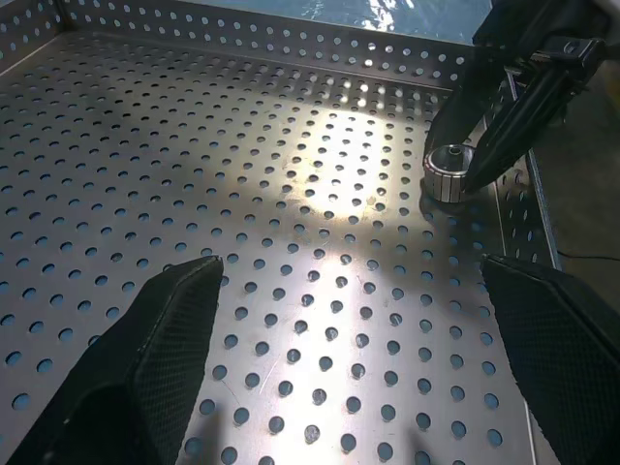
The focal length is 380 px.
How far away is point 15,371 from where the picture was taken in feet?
0.556

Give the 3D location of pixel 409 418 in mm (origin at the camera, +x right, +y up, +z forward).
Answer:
(42, -79, 163)

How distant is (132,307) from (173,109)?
26.8cm

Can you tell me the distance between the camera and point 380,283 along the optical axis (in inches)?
8.07

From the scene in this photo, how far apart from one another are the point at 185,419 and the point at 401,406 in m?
0.117

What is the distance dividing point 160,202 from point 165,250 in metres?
0.038

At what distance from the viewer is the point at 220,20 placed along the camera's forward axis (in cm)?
33.3

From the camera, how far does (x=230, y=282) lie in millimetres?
201

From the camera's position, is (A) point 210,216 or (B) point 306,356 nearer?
(B) point 306,356

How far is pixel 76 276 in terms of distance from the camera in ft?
0.667

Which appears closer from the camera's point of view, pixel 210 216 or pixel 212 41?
pixel 210 216

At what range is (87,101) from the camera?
30.2 centimetres

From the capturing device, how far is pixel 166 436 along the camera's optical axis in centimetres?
6.8

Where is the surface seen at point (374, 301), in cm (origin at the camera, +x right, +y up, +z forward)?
(3.3, -3.5, 19.8)

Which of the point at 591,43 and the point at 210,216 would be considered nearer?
the point at 591,43

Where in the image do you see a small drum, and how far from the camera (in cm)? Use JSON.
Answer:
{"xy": [449, 172], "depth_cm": 23.2}

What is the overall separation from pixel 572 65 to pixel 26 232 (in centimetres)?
29.7

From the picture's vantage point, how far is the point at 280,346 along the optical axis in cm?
18.0
